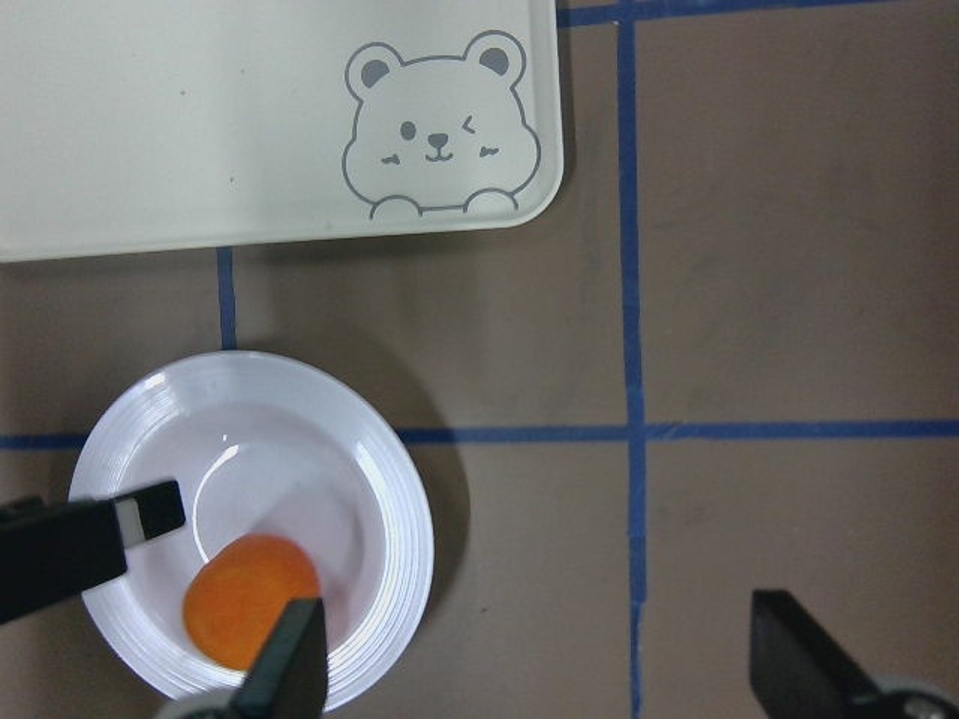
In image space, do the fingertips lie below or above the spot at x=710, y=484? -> below
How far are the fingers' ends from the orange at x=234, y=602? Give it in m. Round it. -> 0.28 m
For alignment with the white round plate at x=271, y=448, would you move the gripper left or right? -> left
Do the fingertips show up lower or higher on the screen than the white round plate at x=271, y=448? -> lower
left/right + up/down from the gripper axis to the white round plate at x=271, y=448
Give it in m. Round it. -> left: 0.14 m / down: 0.03 m
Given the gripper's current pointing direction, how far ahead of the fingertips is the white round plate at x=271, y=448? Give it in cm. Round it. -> 26 cm
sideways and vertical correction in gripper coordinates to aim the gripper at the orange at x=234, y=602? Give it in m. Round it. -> left: 0.15 m / down: 0.10 m
